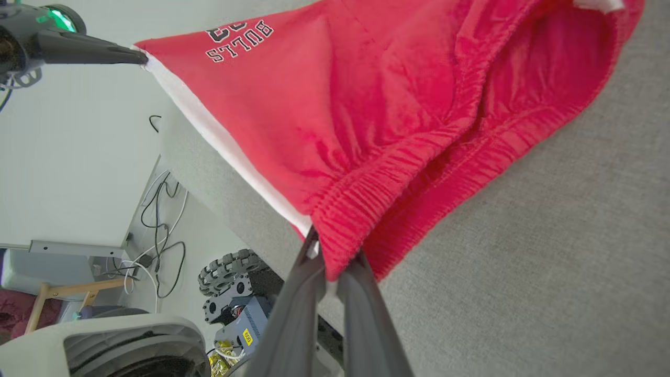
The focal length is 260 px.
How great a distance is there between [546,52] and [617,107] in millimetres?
44

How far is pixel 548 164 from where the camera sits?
0.13m

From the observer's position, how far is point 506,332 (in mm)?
134

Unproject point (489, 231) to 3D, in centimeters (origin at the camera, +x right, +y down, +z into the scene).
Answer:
(8.8, 2.3, 14.3)

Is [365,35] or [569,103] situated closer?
[569,103]

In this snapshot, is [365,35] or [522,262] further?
[365,35]

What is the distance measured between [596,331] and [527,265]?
39 millimetres

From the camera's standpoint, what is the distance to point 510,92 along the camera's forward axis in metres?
0.14

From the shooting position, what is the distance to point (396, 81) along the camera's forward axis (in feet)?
0.55

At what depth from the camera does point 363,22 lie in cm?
19.7

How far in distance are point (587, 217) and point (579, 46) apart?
87 millimetres

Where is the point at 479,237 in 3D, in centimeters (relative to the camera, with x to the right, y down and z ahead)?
(8.4, 2.7, 14.6)

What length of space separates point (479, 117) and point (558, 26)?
0.06m

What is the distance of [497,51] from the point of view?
13.8cm

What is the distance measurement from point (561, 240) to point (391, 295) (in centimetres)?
10.1

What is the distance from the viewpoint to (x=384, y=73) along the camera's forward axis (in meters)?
0.17

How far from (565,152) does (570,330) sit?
88 mm

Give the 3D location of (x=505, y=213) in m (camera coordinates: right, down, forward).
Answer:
(0.095, 0.013, 0.139)

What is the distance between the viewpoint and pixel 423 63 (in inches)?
6.41

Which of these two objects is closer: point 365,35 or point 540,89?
point 540,89

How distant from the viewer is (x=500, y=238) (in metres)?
0.14
